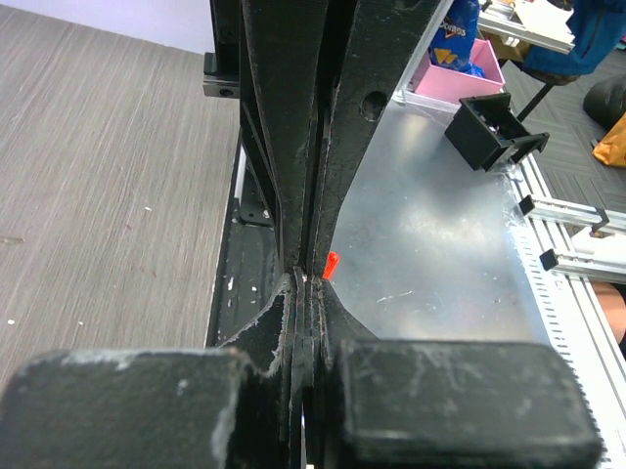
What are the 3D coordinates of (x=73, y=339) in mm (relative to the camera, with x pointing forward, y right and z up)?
(382, -241, -104)

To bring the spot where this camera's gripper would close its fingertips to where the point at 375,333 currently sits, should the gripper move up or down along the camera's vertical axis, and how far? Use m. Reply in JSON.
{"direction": "down", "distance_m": 0.102}

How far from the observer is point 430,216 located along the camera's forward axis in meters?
0.616

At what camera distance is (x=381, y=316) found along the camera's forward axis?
1.615 ft

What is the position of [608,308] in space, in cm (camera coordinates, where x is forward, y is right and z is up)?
(62.6, 48.7, -11.8)

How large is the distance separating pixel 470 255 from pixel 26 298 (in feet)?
1.894

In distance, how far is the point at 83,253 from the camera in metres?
0.431

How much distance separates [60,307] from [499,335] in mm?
539

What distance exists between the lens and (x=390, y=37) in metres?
0.104

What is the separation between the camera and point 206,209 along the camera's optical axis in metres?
0.508

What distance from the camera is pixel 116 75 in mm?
599

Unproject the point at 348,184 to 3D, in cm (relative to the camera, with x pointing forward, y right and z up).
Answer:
(13.5, 1.2, 1.8)

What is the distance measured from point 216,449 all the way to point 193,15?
0.779m

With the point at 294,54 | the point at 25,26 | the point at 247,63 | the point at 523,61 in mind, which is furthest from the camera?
the point at 523,61

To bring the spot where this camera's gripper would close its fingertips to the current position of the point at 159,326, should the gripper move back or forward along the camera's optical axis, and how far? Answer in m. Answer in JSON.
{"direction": "forward", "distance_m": 0.262}

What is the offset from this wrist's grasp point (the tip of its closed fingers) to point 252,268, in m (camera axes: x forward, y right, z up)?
(0.330, -0.073, -0.021)

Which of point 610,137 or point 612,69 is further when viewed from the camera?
point 612,69

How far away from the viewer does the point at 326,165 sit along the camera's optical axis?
12.9 centimetres

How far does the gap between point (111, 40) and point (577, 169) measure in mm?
2683

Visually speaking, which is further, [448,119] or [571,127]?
[571,127]

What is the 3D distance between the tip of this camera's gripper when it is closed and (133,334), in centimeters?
32.3

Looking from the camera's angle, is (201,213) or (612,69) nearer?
(201,213)

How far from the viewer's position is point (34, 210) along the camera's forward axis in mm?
443

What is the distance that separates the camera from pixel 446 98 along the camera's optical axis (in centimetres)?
80.3

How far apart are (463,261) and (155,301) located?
1.428ft

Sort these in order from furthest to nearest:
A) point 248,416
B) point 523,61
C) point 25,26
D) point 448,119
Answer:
point 523,61, point 448,119, point 25,26, point 248,416

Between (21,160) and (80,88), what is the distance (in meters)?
0.157
